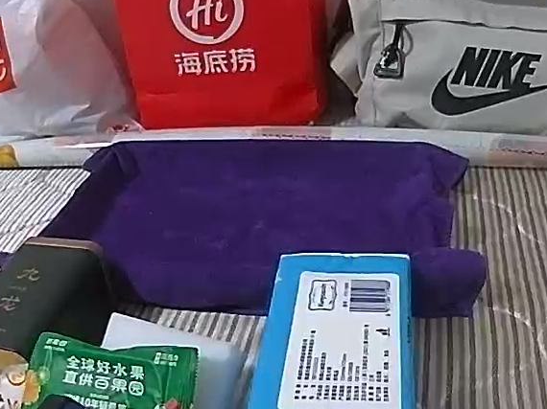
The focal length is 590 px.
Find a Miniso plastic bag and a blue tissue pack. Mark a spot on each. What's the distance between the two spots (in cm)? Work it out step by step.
Miniso plastic bag: at (29, 67), depth ~ 59.0 cm
Blue tissue pack: at (332, 387), depth ~ 30.8 cm
Difference in the image plane ~ 44.6 cm
Depth difference = 59.0 - 30.8 = 28.2 cm
Straight-line distance = sqrt(difference in the image plane**2 + depth difference**2) = sqrt(44.6**2 + 28.2**2) = 52.8 cm
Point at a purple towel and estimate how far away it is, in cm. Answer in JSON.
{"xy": [194, 223], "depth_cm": 53.5}
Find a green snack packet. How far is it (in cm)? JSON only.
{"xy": [135, 392], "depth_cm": 30.8}
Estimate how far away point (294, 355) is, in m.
0.327
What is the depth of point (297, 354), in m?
0.327
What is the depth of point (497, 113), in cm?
59.7
